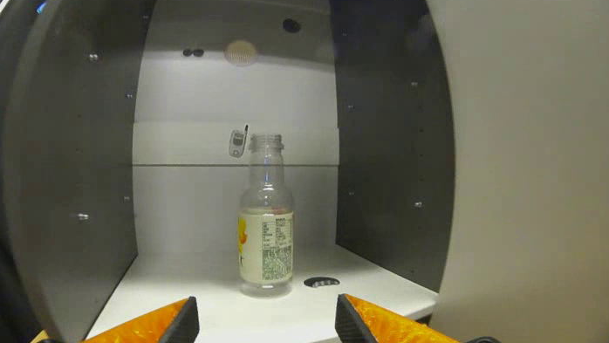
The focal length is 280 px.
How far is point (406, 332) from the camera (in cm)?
9.6
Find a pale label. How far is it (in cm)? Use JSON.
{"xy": [264, 229], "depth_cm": 27.4}
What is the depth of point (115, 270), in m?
0.268
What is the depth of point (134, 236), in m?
0.382
